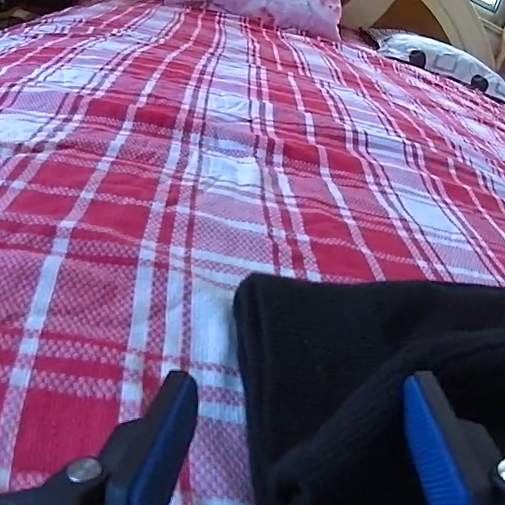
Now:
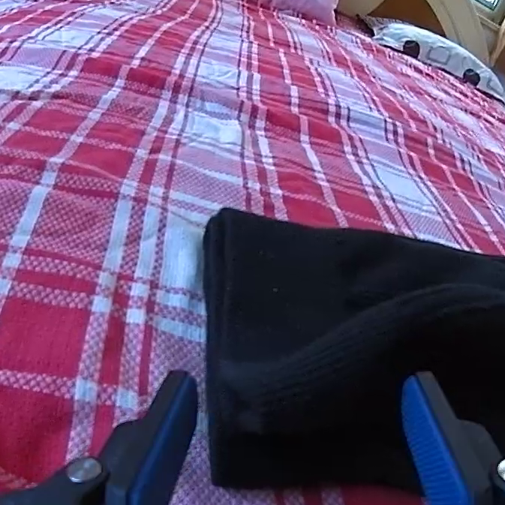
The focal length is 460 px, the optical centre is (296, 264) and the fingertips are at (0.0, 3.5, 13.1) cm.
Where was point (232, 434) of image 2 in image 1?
out of view
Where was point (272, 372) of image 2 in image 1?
[312, 441]
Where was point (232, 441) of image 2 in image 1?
out of view
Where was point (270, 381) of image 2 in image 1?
[310, 450]
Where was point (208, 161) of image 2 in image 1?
[228, 209]
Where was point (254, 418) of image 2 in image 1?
[302, 499]
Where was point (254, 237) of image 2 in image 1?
[291, 307]
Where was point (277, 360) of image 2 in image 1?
[316, 428]
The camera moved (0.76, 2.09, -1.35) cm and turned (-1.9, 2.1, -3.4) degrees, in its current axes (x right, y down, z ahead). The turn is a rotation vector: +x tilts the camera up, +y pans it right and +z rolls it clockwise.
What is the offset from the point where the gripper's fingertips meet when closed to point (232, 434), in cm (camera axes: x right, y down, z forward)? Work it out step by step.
Same point in image 1: out of view, so can't triangulate
Estimated depth ≈ 13.7 cm
Right of the camera ≈ -2.0 cm
Down from the camera ≈ 5.3 cm
Offset = (right, down, depth) - fingertips = (-2.0, 5.3, 13.7) - (0.0, 3.5, 13.1) = (-2.0, 1.8, 0.6) cm
If I closed now, would that point be between the fingertips? no
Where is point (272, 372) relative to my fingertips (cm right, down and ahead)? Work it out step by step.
Same point in image 1: (312, 441)
Lens distortion: too large to triangulate
Estimated depth ≈ 14.9 cm
Right of the camera = (x - centre x) * depth / focal length = (272 - 296) * 14.9 / 460 = -0.8 cm
Down from the camera = (y - centre y) * depth / focal length = (372 - 264) * 14.9 / 460 = 3.5 cm
Offset = (right, down, depth) - fingertips = (-0.8, 3.5, 14.9) - (0.0, 3.5, 13.1) = (-0.8, 0.0, 1.8) cm
If I closed now, would that point be between the fingertips? no
